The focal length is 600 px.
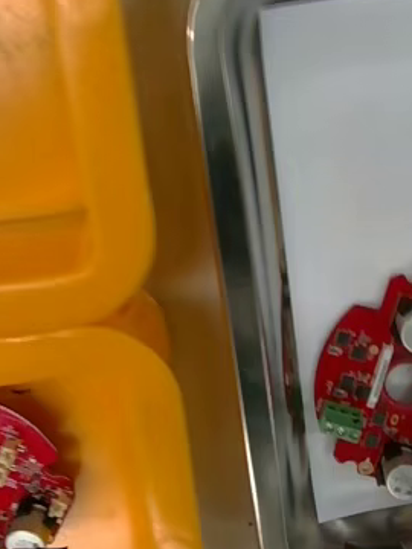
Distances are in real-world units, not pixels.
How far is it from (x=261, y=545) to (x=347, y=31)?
0.195m

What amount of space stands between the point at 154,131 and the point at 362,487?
0.572ft

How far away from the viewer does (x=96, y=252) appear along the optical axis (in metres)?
0.157

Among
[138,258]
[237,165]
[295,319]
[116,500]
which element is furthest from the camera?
[116,500]

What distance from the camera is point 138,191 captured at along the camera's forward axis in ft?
0.497

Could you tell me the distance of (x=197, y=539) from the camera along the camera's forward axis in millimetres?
185

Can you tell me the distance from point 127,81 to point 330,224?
0.353 feet

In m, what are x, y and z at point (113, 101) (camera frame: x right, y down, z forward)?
(-0.022, -0.042, 0.145)

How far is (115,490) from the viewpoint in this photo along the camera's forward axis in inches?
10.03

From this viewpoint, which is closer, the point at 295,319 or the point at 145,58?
the point at 145,58

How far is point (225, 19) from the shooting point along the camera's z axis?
0.593ft

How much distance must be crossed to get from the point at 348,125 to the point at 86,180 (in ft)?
0.351

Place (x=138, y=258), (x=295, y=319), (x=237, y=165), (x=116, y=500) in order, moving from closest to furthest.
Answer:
(x=138, y=258) < (x=237, y=165) < (x=295, y=319) < (x=116, y=500)

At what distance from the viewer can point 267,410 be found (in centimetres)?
22.2

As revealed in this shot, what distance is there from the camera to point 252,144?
0.209m

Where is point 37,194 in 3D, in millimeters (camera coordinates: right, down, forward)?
(-61, -29, 218)

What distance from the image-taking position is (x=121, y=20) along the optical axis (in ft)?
0.459

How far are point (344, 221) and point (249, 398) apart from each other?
74 millimetres

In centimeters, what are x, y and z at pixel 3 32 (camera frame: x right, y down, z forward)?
(-6.8, -8.1, 20.1)

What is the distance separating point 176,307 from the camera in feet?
0.766

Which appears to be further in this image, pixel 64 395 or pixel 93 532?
pixel 93 532

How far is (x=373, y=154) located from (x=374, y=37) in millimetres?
40

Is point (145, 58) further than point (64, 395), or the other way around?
point (64, 395)
